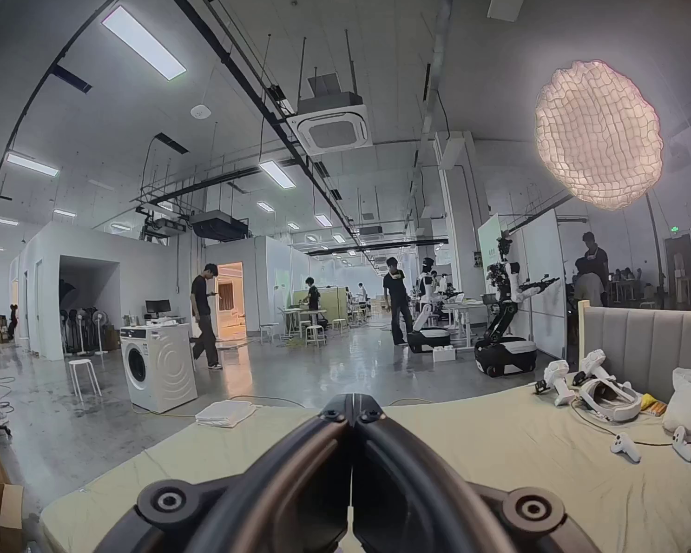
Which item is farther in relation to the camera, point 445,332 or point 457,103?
point 457,103

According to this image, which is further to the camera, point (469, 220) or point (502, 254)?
point (469, 220)

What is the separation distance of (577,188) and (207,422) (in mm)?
2302

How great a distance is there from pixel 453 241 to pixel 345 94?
429.3 centimetres

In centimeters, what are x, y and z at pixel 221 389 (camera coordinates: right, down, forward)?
(-154.8, 137.4, 284.2)

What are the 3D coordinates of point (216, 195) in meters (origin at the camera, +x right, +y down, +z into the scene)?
(-3.755, -2.369, 6.883)

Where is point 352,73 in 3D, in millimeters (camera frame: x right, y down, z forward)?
(84, -3676, 3869)

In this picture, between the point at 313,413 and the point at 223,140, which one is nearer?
the point at 313,413

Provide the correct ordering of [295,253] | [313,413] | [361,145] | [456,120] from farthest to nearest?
[295,253]
[456,120]
[361,145]
[313,413]

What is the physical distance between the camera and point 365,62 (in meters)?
3.795

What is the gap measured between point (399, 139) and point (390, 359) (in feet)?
17.964

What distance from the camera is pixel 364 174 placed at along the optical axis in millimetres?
7822

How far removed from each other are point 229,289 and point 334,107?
19.489ft

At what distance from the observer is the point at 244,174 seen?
15.839 ft

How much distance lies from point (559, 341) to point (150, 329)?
13.893ft

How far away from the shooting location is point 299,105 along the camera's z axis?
295.6 cm

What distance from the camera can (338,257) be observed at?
24.650ft

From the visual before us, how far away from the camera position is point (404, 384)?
271.2 centimetres

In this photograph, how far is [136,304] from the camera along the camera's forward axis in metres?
5.407

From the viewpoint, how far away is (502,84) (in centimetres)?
387.7

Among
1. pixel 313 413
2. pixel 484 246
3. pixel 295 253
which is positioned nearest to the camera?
pixel 313 413

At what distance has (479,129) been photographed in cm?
560.3

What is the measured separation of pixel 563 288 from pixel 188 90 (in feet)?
22.159
